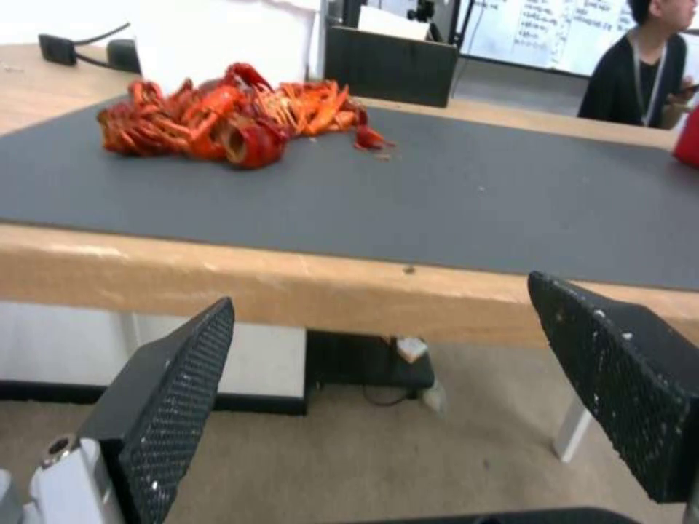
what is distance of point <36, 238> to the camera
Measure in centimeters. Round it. 16 centimeters
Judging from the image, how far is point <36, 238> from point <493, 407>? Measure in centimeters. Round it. 129 centimeters
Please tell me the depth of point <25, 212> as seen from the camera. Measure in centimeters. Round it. 17 centimeters
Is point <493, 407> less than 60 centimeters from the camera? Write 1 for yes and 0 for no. 0
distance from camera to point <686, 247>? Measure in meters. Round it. 0.25 meters
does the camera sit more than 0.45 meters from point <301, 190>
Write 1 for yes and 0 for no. 0
